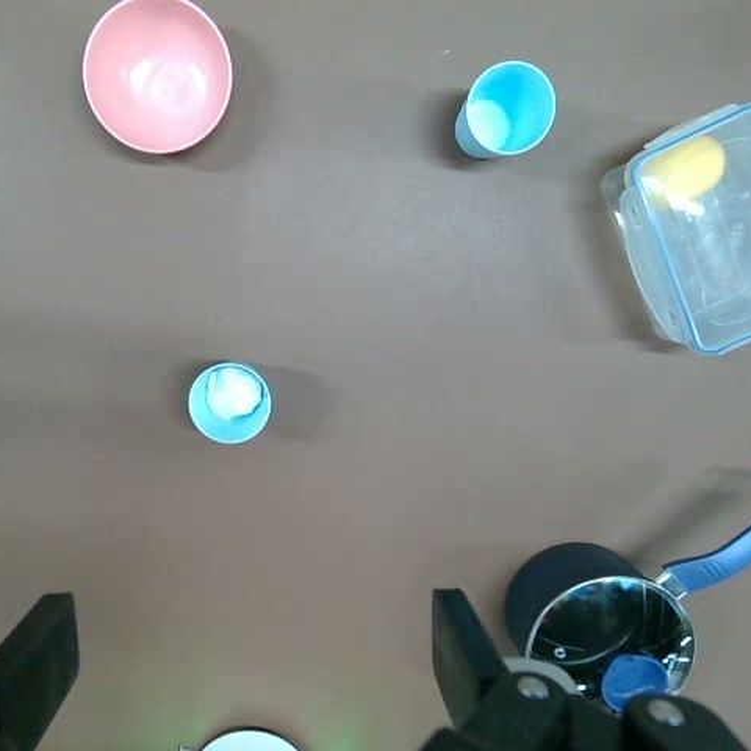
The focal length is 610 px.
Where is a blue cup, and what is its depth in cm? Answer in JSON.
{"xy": [509, 108], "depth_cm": 57.9}
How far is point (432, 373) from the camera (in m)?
0.65
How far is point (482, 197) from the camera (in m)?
0.61
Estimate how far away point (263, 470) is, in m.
0.67
